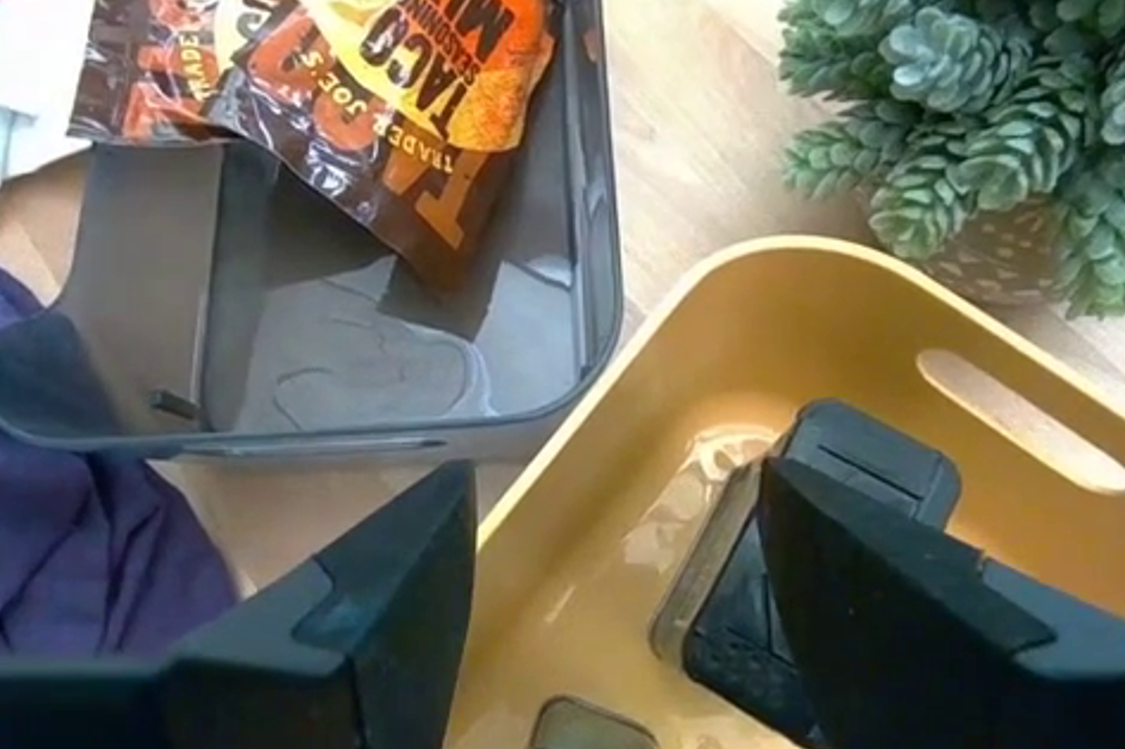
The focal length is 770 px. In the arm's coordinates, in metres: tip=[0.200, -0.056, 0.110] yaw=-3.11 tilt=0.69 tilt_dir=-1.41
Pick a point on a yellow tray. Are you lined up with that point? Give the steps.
Yellow tray: at (1019, 350)
Spot straight below the gripper: (626, 558)
Gap right in the picture ≈ 0.079 m
Gap up in the picture ≈ 0.034 m
Picture right, in the arm's axes = (cos(yaw), sin(yaw)) = (cos(-3.11), sin(-3.11)) = (-1.000, -0.032)
Picture up, in the arm's axes = (-sin(yaw), cos(yaw)) = (0.032, -1.000)
Move = gap right * picture right + gap up * picture up = 0.079 * (-1.000, -0.032) + 0.034 * (0.032, -1.000) = (-0.078, -0.037) m
Goal = tip + move = (0.200, -0.056) + (-0.078, -0.037) = (0.122, -0.093) m
Distance to move = sqrt((-0.078)^2 + (-0.037)^2) = 0.086 m
Lined up (within 0.02 m)? 0.086 >= 0.02, so no
